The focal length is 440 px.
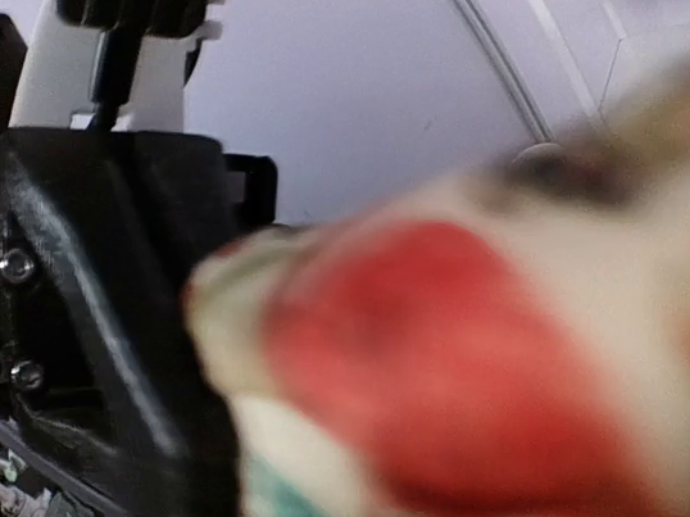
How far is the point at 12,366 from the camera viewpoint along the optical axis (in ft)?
0.21

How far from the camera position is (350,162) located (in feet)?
2.12

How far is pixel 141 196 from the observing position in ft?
0.20

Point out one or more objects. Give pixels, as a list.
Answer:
- tie (494,384)

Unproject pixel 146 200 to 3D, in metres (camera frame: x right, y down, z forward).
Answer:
(-0.030, -0.009, 0.061)

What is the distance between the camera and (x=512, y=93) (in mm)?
727

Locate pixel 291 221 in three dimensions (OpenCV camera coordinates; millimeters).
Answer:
(-77, -54, 629)

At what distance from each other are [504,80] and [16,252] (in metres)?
0.81

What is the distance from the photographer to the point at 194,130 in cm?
54.4

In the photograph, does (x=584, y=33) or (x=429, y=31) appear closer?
(x=584, y=33)

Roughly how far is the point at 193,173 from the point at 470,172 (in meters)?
0.72

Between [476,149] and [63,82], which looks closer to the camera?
[63,82]

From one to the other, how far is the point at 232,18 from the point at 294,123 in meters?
0.18

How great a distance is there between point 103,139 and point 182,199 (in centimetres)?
2.4

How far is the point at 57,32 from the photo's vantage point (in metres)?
0.08

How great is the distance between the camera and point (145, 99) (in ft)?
0.33

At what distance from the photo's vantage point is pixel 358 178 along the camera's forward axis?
2.152ft

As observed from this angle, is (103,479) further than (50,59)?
No
